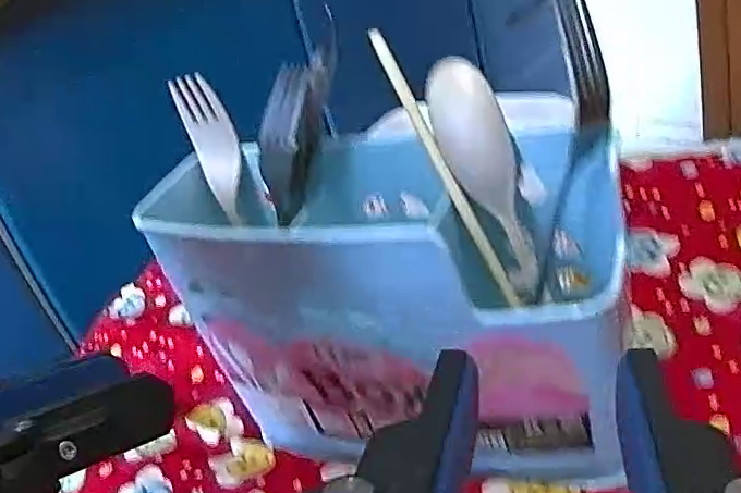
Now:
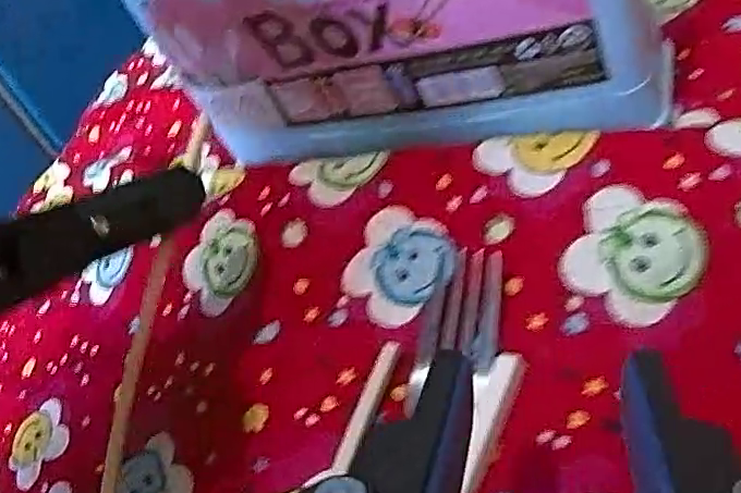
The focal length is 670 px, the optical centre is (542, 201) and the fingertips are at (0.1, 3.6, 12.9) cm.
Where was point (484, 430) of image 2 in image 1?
out of view
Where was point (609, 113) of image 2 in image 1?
[591, 473]
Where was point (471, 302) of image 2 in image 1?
out of view
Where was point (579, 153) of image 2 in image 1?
out of view
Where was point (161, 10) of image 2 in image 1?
[219, 328]
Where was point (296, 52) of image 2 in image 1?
[339, 394]
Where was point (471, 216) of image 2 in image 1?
out of view
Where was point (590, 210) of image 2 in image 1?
out of view
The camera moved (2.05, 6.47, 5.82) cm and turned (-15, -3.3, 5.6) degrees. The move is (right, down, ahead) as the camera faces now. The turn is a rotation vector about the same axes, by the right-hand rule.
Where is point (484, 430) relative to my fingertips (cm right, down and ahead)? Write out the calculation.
In image 1: out of view, so can't triangulate
Depth by eye ≈ 15.9 cm
Right of the camera ≈ -1.4 cm
Down from the camera ≈ 5.7 cm
From the fingertips = (right, down, depth) - fingertips = (-1.4, 5.7, 15.9) - (0.1, 3.6, 12.9) = (-1.5, 2.1, 3.0) cm
Between the fingers? no
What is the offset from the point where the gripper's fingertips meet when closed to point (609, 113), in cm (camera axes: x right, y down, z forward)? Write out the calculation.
In image 1: (591, 473)
Lens distortion: too large to triangulate
Depth by eye ≈ 21.6 cm
Right of the camera = (x - centre x) × depth / focal length = (609 - 542) × 21.6 / 670 = 2.2 cm
Down from the camera = (y - centre y) × depth / focal length = (113 - 201) × 21.6 / 670 = -2.8 cm
From the fingertips = (right, down, depth) - fingertips = (2.2, -2.8, 21.6) - (0.1, 3.6, 12.9) = (2.1, -6.4, 8.7) cm
Between the fingers? no
